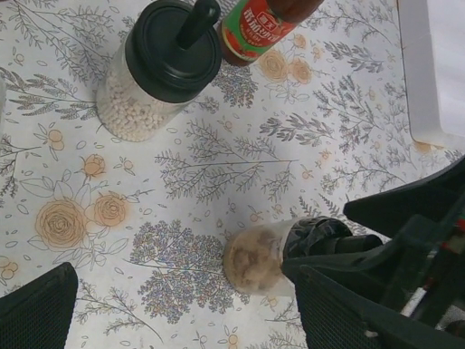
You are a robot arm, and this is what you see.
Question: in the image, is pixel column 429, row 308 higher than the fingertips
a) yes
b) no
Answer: b) no

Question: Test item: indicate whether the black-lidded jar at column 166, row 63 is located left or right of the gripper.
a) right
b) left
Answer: b) left

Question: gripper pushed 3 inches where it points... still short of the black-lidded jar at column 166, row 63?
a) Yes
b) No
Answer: a) Yes

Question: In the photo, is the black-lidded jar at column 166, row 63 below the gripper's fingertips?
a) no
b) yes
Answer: a) no

